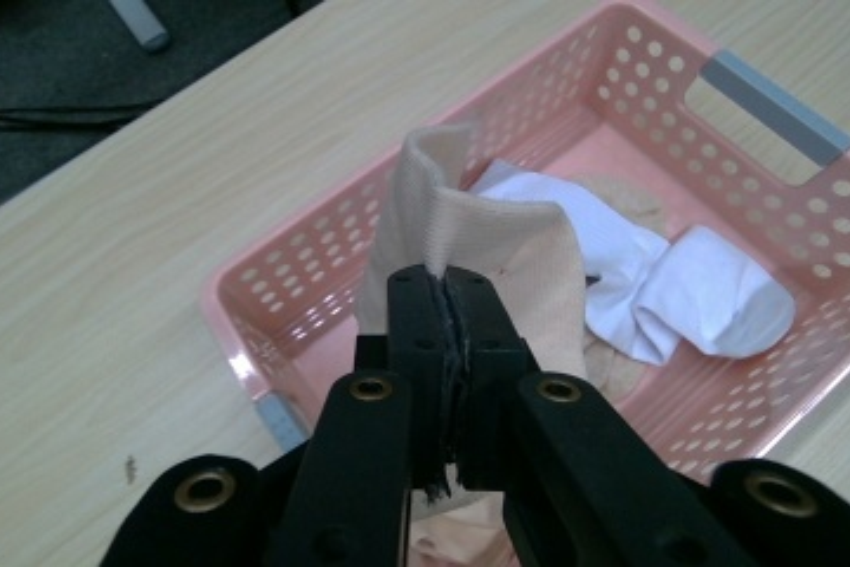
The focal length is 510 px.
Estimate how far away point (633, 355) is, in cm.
28.7
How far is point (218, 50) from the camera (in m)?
1.235
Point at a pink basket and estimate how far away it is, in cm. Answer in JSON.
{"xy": [582, 114], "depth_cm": 35.5}
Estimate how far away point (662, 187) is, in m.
0.332
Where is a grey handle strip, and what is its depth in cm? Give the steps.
Location: (806, 131)
Endpoints: (709, 61), (840, 155)
Size in the image = sqrt((840 - 709)**2 + (155 - 61)**2) = 161 px
Actual size ~ 7.8 cm
Depth = focal length * actual size / size in the image = 510 * 7.8 / 161 = 24.7 cm
